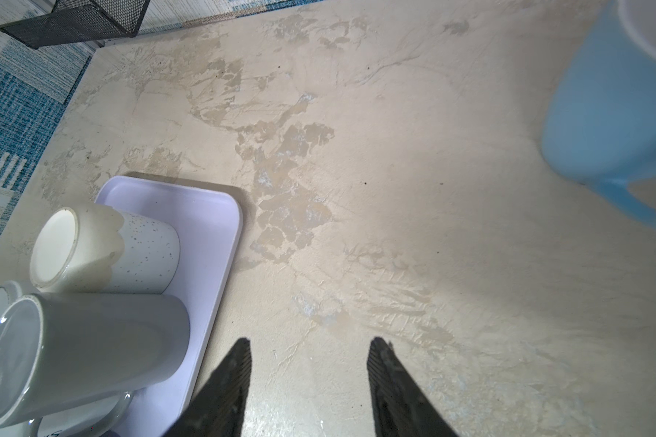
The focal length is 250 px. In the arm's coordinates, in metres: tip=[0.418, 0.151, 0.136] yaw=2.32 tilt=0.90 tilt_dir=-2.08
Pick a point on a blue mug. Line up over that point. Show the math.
Blue mug: pixel (601, 111)
Where the gripper would land: (362, 335)
Offset right in the picture ≈ 0.139 m
Offset up in the picture ≈ 0.098 m
Picture right, in the arm's axes = (cos(yaw), sin(yaw)) = (cos(2.32), sin(2.32)) = (-0.681, 0.732)
Picture up, in the arm's axes = (-sin(yaw), cos(yaw)) = (-0.732, -0.681)
Move = offset right × picture right + offset up × picture up = 0.139 × (-0.681, 0.732) + 0.098 × (-0.732, -0.681) = (-0.166, 0.035) m
Goal = tip + move = (0.418, 0.151) + (-0.166, 0.035) = (0.252, 0.186) m
Distance to move = √((-0.166)² + 0.035²) = 0.170 m
Lined up before moving (within 0.02 m)? 0.170 ≥ 0.02, so no
